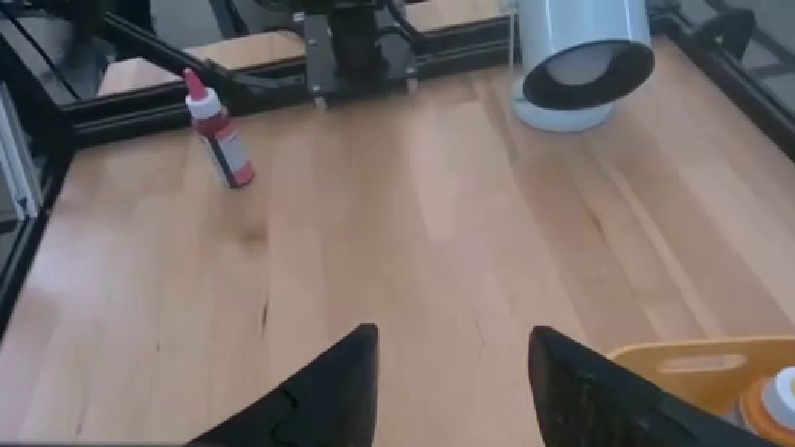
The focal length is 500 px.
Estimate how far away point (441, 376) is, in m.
0.354
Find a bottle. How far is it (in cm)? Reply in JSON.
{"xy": [212, 119], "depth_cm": 44.4}
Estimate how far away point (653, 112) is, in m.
0.501
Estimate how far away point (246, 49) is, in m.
0.671
